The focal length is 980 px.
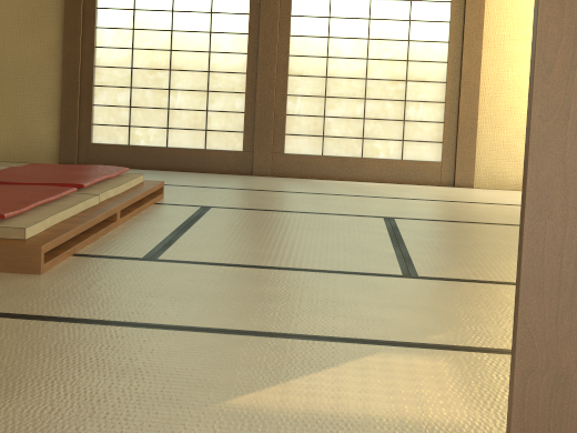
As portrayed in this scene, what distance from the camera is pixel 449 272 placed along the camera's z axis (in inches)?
153

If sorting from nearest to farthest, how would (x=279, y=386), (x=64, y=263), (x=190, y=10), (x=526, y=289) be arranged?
1. (x=526, y=289)
2. (x=279, y=386)
3. (x=64, y=263)
4. (x=190, y=10)

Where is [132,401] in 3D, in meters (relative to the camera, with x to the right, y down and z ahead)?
(-0.34, 0.40, 2.14)

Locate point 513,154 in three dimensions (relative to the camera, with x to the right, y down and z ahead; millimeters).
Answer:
(1671, -464, 7421)

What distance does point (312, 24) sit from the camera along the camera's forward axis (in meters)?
7.38

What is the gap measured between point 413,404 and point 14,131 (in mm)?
5971

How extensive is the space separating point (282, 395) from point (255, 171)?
5.30m

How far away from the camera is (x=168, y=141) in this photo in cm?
755

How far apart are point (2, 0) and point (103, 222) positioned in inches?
146

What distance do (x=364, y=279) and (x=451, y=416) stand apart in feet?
4.88

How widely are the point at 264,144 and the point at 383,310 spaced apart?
441cm

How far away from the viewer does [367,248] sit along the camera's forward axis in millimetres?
4351

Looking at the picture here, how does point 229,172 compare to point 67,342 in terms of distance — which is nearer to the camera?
point 67,342

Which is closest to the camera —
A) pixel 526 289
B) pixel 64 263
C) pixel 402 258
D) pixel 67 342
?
pixel 526 289

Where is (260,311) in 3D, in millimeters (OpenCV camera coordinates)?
(-88, 289, 3042)

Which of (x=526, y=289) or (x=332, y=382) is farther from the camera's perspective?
(x=332, y=382)

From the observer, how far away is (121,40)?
747cm

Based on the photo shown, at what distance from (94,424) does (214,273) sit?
1623 millimetres

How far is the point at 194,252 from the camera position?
400 centimetres

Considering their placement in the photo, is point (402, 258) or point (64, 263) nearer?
point (64, 263)

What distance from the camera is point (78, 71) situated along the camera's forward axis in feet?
24.4

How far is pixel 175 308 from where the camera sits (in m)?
3.02

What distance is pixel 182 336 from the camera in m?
2.69
